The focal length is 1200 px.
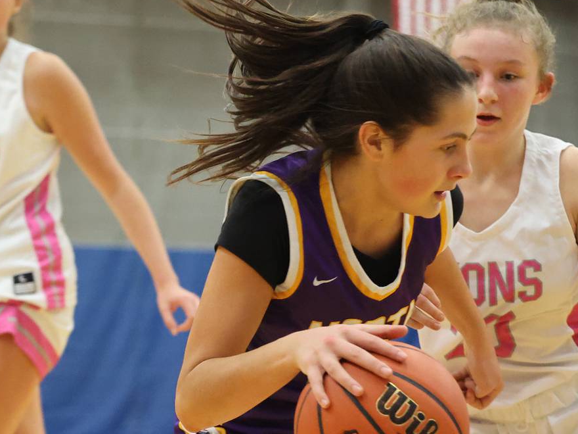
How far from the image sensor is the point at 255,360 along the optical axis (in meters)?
2.07

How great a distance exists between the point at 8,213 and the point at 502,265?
1570mm

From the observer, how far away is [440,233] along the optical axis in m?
2.51

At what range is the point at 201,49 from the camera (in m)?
13.0

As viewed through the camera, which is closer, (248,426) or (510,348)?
(248,426)

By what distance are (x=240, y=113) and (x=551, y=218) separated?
82 cm

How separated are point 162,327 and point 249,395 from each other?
997 cm

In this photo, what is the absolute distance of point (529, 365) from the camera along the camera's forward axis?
2833 millimetres

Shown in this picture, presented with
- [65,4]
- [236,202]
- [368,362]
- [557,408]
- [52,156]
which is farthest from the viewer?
[65,4]

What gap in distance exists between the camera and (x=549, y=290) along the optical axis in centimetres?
277

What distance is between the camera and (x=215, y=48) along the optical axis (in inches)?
514

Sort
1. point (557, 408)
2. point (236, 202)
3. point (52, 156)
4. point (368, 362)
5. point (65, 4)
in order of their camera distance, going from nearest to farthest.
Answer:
point (368, 362), point (236, 202), point (557, 408), point (52, 156), point (65, 4)

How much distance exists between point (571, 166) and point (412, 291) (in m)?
0.65

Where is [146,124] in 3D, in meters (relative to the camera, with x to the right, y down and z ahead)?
(-1.50, -0.97, 12.86)

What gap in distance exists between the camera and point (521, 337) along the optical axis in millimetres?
2835

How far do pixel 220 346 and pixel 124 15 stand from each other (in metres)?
11.1

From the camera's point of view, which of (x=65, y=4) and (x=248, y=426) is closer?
(x=248, y=426)

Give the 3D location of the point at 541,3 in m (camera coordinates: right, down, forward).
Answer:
(2.91, -2.46, 13.80)

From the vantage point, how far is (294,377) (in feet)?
7.24

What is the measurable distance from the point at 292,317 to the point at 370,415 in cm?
39

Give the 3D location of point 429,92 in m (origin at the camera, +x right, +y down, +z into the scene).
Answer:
(0.26, -0.23, 2.25)

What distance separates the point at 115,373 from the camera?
11.9 metres
